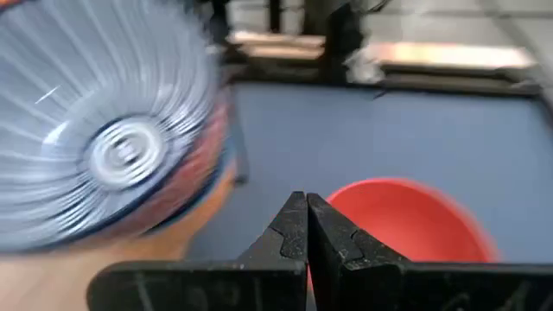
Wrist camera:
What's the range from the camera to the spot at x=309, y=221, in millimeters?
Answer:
The depth is 85 millimeters.
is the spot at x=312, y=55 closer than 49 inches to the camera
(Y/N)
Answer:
Y
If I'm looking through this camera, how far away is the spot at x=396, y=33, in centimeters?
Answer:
I'd say 223.2 centimeters.
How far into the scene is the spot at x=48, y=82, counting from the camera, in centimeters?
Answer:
Estimated at 17.1 centimeters.
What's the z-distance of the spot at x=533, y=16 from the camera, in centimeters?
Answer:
That's 238.7 centimeters.
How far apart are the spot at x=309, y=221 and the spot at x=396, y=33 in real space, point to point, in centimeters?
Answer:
It's about 254.5 centimeters.
